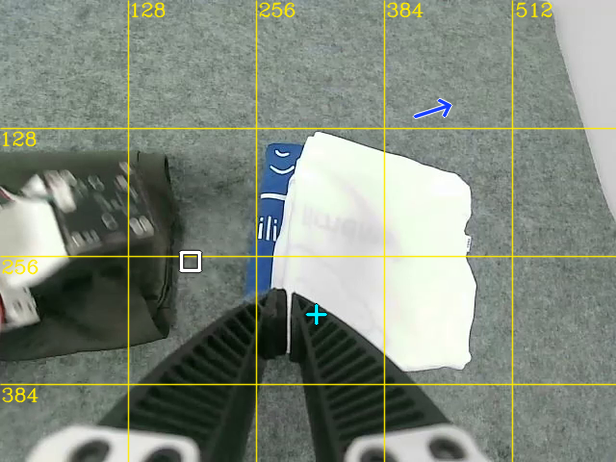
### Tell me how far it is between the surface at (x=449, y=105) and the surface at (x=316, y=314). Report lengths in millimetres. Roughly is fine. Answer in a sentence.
The real-world distance between the surface at (x=449, y=105) and the surface at (x=316, y=314) is approximately 395 mm.

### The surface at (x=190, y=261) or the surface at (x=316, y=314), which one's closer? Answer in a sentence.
The surface at (x=316, y=314) and the surface at (x=190, y=261) differ in depth, and the closer of them is the surface at (x=316, y=314).

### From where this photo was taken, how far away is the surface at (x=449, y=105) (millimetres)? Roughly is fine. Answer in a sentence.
From the viewpoint of this photo, the surface at (x=449, y=105) is 458 mm away.

